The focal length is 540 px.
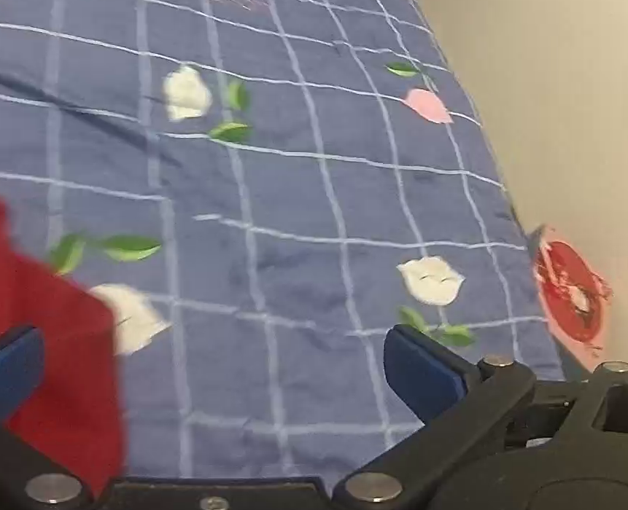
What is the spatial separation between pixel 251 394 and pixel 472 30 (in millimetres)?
1543

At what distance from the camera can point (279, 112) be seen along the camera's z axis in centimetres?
40.9

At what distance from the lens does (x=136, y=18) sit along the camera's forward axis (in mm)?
388

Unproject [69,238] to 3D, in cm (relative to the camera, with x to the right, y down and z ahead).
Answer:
(-13.8, -0.8, 28.8)

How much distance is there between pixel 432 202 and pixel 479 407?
1.217ft

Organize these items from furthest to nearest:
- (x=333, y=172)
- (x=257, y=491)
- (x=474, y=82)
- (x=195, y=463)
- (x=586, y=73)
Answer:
1. (x=474, y=82)
2. (x=586, y=73)
3. (x=333, y=172)
4. (x=195, y=463)
5. (x=257, y=491)

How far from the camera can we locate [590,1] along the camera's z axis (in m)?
1.127

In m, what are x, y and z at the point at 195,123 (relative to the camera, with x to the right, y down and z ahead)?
(-0.083, -0.093, 0.371)

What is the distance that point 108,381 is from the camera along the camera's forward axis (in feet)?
0.796

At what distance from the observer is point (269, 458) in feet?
0.940

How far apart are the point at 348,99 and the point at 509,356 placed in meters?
0.246

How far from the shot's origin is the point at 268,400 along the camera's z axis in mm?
303

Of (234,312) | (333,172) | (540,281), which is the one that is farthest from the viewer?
(540,281)

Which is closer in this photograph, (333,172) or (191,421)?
(191,421)

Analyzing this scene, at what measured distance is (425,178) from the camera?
446 mm

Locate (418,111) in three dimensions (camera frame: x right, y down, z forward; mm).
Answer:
(97, -126, 475)

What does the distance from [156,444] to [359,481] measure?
0.743 ft

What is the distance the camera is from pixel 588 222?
120.8 cm

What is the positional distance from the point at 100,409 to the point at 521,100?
142.9 centimetres

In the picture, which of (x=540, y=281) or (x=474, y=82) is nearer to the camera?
(x=540, y=281)

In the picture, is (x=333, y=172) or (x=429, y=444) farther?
(x=333, y=172)

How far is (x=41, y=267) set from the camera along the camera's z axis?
26.3cm

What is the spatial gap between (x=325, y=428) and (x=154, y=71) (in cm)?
27.5
